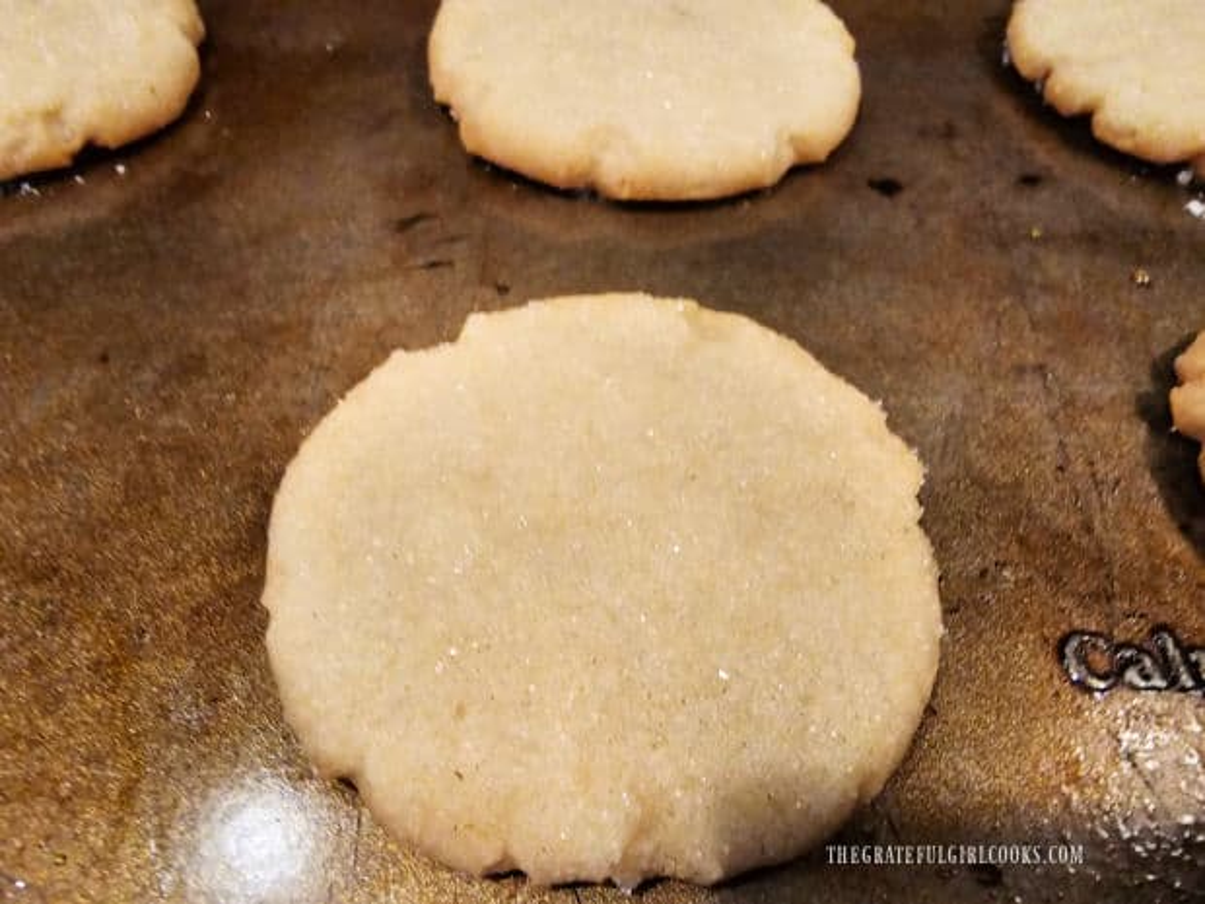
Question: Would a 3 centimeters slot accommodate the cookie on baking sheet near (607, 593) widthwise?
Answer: No

